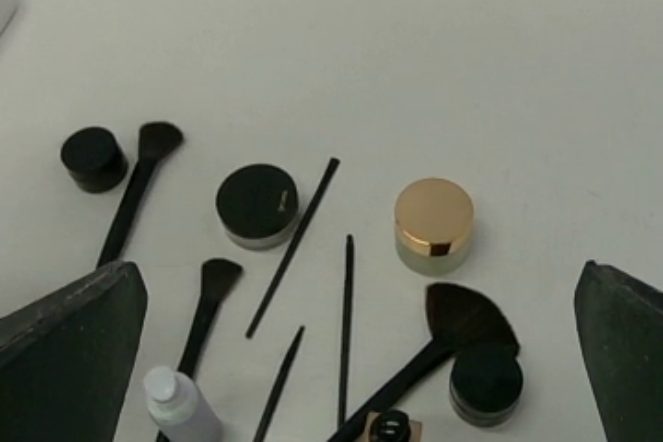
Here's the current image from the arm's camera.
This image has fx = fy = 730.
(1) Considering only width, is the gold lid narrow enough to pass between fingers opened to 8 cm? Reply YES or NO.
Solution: YES
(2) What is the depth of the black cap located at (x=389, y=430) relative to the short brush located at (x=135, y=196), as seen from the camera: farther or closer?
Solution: closer
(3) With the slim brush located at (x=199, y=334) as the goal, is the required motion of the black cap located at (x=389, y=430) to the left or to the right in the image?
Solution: left
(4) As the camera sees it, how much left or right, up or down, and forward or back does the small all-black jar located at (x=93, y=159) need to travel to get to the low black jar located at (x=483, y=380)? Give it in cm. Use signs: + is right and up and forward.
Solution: (28.4, -14.0, -11.3)
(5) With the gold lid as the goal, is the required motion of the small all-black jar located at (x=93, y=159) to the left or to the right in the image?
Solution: right
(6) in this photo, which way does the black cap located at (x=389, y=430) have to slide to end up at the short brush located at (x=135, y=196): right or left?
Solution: left
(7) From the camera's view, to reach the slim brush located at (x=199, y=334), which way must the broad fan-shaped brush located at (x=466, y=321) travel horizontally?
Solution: left
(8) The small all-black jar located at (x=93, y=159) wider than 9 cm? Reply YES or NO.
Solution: NO
